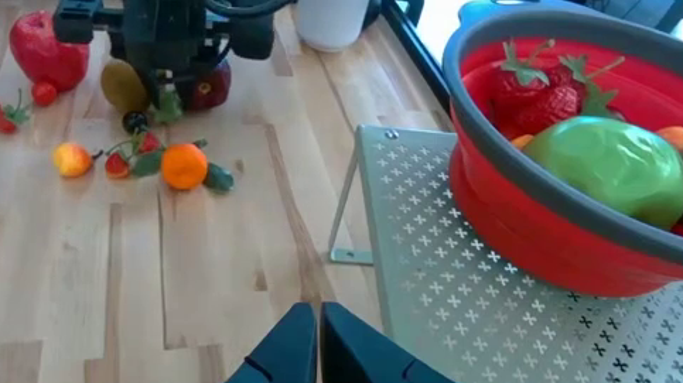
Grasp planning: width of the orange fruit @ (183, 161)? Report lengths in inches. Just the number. 1.6
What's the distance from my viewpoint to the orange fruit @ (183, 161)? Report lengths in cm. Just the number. 42.5
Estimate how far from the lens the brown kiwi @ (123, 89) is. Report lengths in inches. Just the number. 18.8
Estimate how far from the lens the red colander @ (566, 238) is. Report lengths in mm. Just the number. 198
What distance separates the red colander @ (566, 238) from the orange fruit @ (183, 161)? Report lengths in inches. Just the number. 12.7
